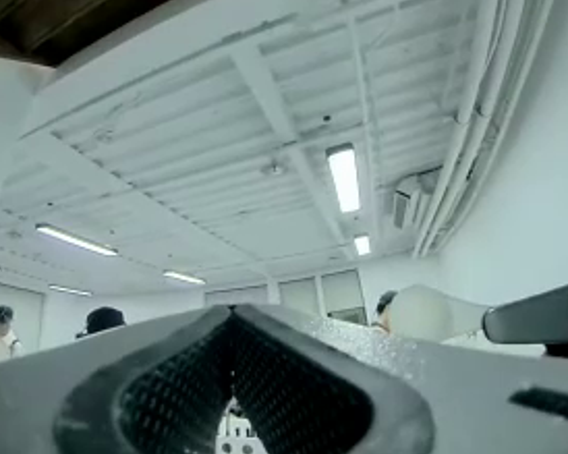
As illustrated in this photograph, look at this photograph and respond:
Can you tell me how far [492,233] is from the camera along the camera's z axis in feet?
10.596

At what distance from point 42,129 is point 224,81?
1.235 meters

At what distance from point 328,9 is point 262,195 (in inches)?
94.32

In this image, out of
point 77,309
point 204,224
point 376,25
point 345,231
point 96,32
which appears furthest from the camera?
point 77,309

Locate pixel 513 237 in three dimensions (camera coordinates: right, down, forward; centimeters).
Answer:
(214.2, 17.8, 274.9)

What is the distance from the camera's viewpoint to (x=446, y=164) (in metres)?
2.568

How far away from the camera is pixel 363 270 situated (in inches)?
211.90

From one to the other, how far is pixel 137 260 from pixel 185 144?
2768 mm

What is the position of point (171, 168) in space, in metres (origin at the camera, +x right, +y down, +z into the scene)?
(-1.020, -0.508, 2.679)

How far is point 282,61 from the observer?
1720mm

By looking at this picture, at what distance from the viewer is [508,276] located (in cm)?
302.2

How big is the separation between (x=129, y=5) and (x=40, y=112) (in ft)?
2.874

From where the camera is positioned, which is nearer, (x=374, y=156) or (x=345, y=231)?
(x=374, y=156)

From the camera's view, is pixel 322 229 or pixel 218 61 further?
pixel 322 229

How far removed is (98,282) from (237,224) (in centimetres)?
298.3

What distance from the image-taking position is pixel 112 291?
5450mm

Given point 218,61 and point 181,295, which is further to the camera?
point 181,295

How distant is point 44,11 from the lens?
0.874 metres

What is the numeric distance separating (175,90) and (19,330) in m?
5.154

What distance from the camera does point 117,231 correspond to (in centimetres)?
370.7

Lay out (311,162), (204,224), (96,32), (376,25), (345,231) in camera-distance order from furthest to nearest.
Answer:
(345,231), (204,224), (311,162), (376,25), (96,32)

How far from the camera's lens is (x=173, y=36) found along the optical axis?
114.3cm

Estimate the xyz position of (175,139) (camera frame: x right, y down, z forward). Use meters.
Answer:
(-0.849, -0.670, 2.283)
